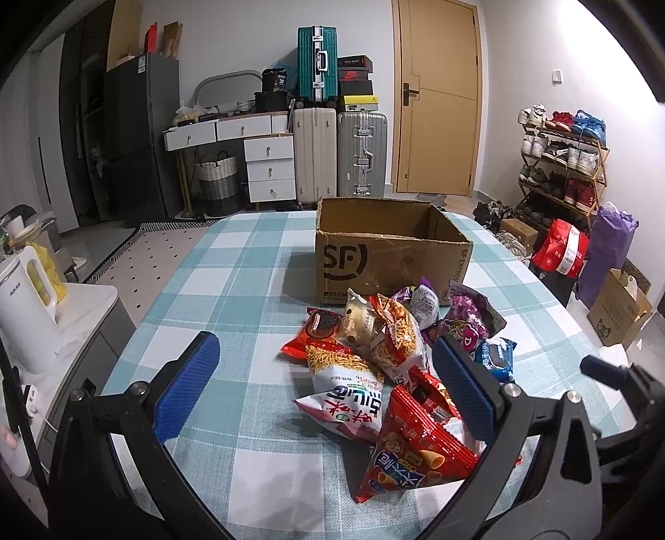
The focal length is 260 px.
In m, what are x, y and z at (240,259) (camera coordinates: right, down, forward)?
(-0.197, -0.006, 0.565)

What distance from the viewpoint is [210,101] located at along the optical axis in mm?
1862

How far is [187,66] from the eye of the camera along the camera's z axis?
167.0cm

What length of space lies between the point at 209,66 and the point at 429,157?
8.026 feet

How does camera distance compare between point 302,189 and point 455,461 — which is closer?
point 455,461

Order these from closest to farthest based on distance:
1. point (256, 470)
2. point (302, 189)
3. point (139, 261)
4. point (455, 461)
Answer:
point (455, 461), point (256, 470), point (139, 261), point (302, 189)

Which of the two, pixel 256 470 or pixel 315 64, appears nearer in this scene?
pixel 256 470

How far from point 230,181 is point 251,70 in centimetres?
109.4

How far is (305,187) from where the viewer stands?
2163mm

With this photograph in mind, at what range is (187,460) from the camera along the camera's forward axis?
7.44 inches

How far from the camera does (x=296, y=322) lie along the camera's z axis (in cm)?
39.8

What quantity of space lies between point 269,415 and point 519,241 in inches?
78.13

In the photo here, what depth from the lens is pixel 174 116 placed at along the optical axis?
73.06 inches

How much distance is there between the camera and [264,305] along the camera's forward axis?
43.5 cm

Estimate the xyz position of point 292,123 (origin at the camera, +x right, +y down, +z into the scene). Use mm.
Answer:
(-272, -1126, 1862)

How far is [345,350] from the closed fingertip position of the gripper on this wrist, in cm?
16.1

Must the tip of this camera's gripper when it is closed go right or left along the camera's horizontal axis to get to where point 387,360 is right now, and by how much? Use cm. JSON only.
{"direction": "right", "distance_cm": 5.9}

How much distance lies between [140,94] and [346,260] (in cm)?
230.0

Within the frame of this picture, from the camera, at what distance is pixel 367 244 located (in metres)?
0.345

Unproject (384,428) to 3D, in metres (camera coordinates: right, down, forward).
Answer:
(0.046, 0.132, 0.167)

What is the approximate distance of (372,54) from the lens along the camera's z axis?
184.3cm

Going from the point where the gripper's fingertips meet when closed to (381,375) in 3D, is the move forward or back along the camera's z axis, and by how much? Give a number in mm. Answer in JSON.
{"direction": "forward", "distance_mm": 126}

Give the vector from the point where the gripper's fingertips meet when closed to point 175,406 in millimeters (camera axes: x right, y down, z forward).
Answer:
(-50, 13, -67)

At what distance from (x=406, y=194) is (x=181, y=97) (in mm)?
2565

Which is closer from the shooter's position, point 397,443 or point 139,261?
point 397,443

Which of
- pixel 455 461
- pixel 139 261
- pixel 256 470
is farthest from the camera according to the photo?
pixel 139 261

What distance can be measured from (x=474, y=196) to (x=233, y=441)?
318.5 centimetres
